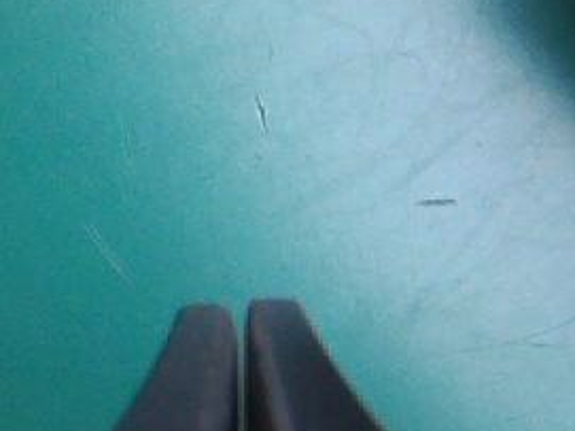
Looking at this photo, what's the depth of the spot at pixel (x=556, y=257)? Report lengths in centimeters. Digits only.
26.2

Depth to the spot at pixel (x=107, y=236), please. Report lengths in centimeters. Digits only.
26.3

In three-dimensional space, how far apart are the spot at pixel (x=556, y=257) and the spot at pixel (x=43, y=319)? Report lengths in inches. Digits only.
5.0

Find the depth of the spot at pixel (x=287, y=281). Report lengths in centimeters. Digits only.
26.2

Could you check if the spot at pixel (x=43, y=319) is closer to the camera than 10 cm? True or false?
False

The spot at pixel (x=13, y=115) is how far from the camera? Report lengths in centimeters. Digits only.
26.7

